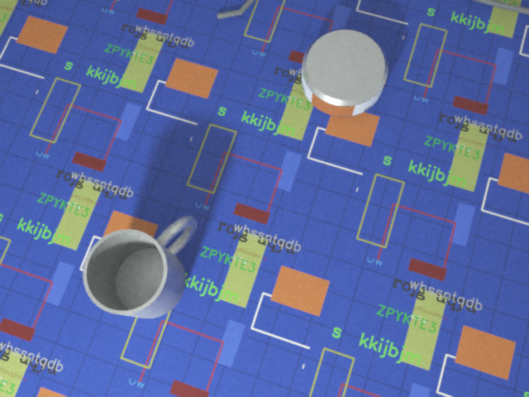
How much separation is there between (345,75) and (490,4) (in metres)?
0.190

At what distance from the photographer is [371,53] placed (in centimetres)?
53.7

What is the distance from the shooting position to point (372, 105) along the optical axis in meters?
0.554

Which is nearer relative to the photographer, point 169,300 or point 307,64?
point 169,300

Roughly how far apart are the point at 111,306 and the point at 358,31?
1.152 ft

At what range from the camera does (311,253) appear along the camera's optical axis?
1.721 ft

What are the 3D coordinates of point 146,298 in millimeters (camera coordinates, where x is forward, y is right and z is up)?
(516, -112, -95)

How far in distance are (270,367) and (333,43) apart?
319 mm

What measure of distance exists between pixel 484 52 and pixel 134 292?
43.3cm

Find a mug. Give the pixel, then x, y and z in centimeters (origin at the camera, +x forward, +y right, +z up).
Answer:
(138, 270), at (52.3, -12.1, -7.0)

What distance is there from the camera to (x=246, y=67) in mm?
577

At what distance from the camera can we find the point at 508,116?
0.552 metres

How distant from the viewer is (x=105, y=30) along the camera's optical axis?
0.596 meters

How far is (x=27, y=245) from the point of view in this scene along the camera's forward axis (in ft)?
1.766

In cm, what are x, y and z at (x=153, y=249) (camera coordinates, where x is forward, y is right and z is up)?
(52.8, -10.8, -4.9)

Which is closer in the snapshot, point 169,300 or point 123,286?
point 169,300

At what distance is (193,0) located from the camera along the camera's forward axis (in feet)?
1.971

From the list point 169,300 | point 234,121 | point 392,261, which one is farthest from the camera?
point 234,121
